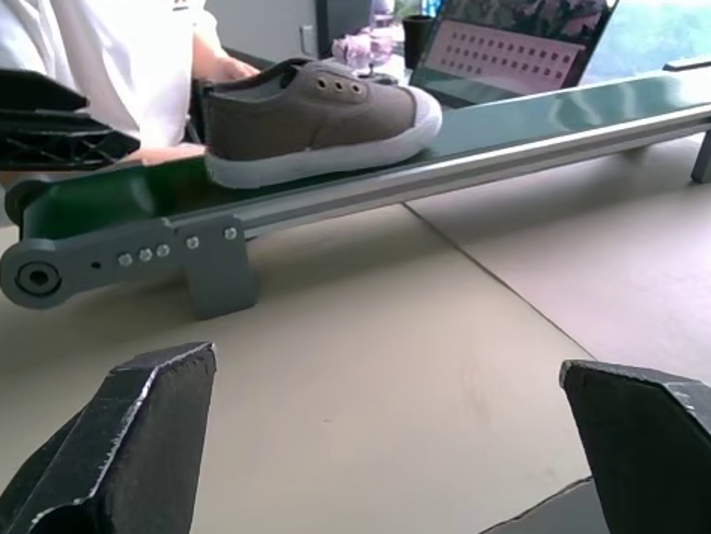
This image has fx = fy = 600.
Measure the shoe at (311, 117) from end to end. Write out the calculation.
Physical size ≈ 14.2 cm
Edge pixels: (207, 135), (431, 97)
Apparent size = √((431 - 207)² + (135 - 97)²) = 227 px
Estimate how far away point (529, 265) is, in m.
0.41
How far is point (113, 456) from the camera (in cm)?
6.3
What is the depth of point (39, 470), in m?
0.06
